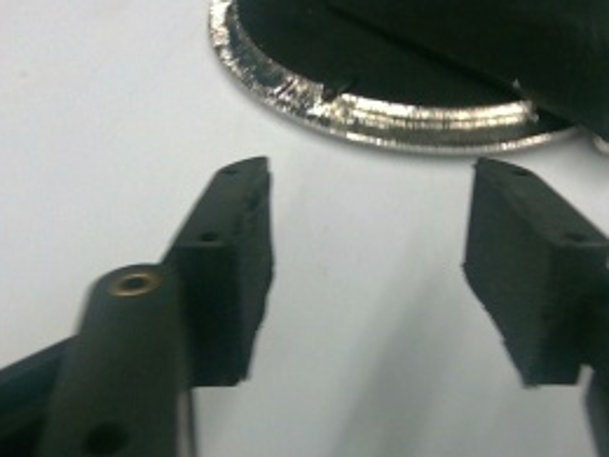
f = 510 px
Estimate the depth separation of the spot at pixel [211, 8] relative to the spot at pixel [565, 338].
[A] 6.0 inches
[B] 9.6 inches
[A] 6.0 inches

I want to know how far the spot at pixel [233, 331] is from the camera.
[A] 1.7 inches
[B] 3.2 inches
[B] 3.2 inches

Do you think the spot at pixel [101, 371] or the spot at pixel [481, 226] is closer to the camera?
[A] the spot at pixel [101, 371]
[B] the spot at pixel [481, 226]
[A] the spot at pixel [101, 371]

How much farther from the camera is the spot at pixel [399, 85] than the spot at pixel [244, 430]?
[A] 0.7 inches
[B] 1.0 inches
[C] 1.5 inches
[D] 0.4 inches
[C] 1.5 inches

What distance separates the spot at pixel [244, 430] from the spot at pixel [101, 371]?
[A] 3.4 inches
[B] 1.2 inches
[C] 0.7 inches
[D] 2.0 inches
[A] 3.4 inches

